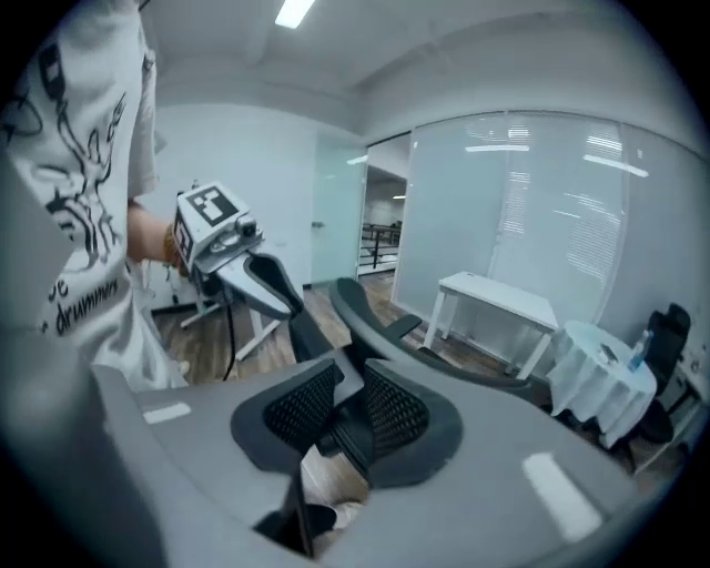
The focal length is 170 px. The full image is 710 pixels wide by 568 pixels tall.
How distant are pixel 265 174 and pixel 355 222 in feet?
5.543

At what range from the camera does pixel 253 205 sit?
197.6 cm

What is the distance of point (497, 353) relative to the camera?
1.452 meters

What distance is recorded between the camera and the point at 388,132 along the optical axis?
207.2cm

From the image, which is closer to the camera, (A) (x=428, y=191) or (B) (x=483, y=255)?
(B) (x=483, y=255)

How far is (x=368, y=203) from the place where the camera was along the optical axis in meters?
3.207

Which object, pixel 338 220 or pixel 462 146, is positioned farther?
pixel 338 220

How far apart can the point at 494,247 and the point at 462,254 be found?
365mm

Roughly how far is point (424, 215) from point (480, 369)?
1920 mm

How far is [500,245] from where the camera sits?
4.447 ft

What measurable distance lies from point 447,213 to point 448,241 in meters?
0.331

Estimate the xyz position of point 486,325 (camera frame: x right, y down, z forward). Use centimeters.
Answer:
(144.8, 48.3, 154.7)

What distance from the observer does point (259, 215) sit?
206.3 cm

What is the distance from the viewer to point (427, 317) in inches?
87.86

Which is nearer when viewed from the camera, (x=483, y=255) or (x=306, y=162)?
(x=483, y=255)

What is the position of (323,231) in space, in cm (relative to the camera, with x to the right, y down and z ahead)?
(-53.0, -84.4, 271.0)

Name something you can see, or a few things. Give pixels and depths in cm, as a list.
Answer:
- white desk (498, 298): 97.1 cm

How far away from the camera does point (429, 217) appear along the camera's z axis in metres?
1.957
